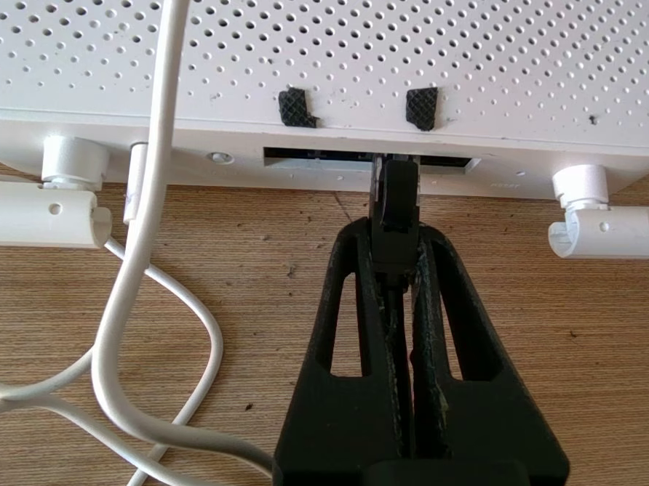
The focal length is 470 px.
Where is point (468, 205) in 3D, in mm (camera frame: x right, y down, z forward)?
(48, -12, 156)

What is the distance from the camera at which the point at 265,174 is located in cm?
14.1

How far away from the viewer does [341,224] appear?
0.15 meters

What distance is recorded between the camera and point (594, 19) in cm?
13.5

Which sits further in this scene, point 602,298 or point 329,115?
point 602,298

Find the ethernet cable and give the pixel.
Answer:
(394, 199)

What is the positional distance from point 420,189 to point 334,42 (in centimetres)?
5.3

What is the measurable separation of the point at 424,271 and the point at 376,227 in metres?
0.02

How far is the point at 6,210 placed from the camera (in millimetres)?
117

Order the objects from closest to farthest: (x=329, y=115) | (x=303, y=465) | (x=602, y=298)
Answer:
(x=303, y=465), (x=329, y=115), (x=602, y=298)

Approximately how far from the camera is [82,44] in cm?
12.1

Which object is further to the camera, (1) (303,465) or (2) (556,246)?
(2) (556,246)

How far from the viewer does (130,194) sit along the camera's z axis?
124 millimetres

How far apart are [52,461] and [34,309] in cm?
4.2

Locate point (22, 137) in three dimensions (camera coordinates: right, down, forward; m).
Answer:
(-0.077, -0.027, 0.125)

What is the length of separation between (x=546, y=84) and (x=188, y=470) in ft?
0.47

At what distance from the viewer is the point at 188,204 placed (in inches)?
5.84

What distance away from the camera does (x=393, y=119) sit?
4.81 inches
